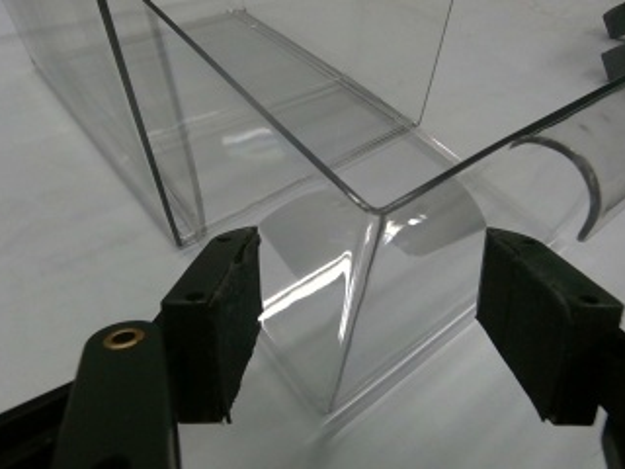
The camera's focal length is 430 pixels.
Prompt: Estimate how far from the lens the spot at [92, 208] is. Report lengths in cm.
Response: Roughly 19.8cm.

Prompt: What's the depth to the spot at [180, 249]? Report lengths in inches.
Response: Roughly 7.2in.

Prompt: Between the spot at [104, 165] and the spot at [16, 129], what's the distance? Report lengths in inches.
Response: Roughly 2.3in.

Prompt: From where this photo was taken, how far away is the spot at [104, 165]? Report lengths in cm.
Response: Roughly 21.7cm.

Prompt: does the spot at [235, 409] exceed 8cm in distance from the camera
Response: Yes.

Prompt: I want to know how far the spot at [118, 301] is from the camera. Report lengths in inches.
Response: Roughly 6.5in.

